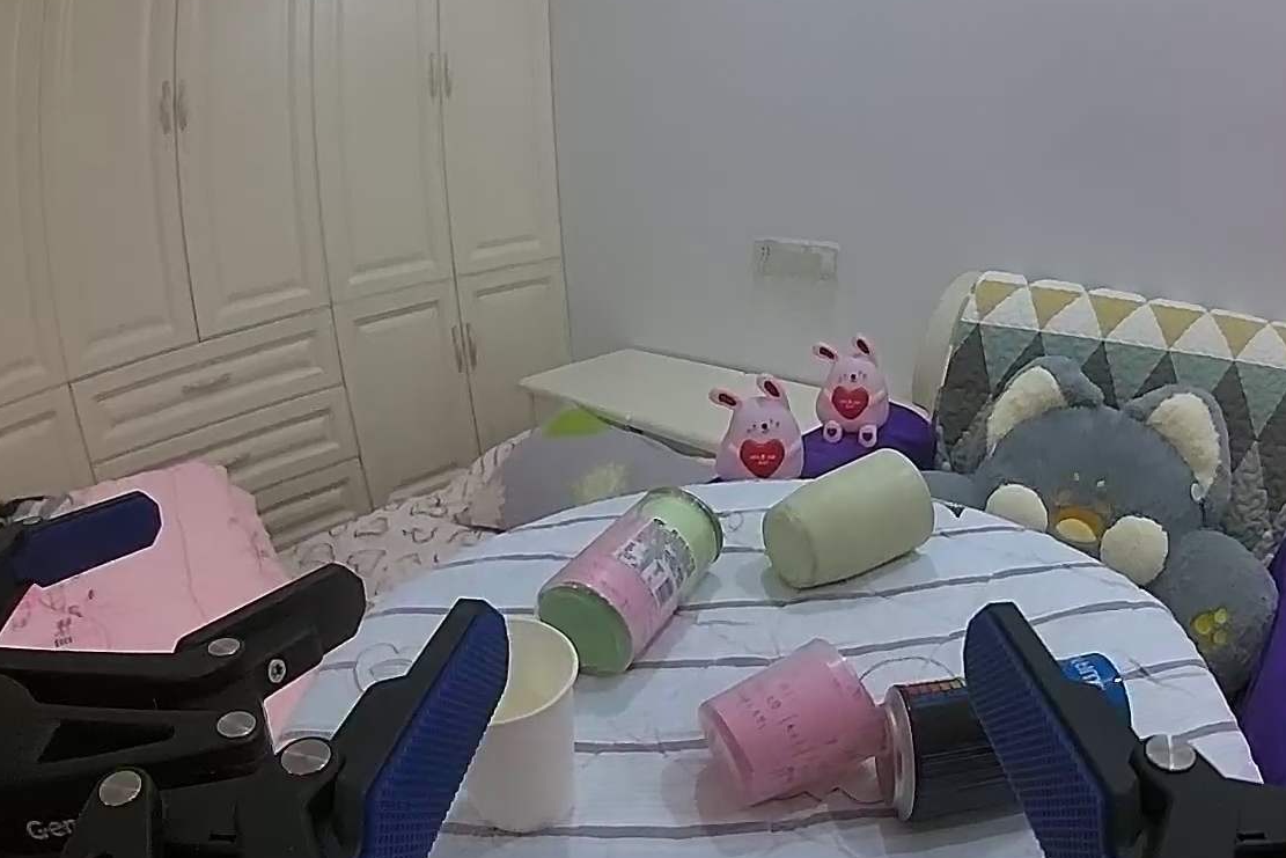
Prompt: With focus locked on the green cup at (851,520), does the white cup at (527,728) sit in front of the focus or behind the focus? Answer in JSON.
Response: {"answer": "in front of the focus"}

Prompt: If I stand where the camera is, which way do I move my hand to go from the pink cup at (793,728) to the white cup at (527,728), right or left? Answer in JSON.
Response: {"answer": "left"}

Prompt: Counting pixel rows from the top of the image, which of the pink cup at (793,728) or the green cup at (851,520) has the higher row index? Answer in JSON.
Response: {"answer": "the pink cup"}

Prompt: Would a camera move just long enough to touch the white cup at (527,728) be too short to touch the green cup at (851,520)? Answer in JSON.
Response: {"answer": "yes"}

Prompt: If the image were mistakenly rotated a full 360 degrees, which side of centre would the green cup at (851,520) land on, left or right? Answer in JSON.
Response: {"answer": "right"}

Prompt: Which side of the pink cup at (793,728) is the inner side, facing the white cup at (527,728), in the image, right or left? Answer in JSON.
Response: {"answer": "left"}

